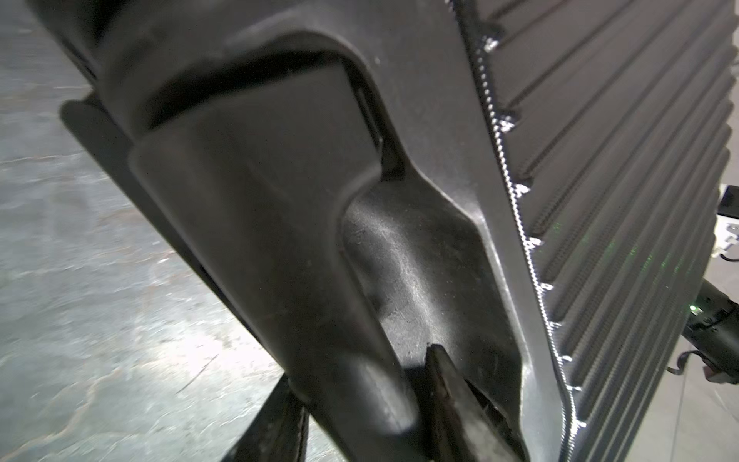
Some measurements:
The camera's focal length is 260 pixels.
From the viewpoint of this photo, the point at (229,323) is 0.237 m away.
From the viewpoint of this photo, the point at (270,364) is 0.259 m away.
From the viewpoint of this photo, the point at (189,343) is 0.222 m away.
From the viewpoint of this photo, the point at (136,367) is 0.205 m away.
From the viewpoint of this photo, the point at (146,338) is 0.207 m away.
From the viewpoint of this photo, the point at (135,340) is 0.203 m away.
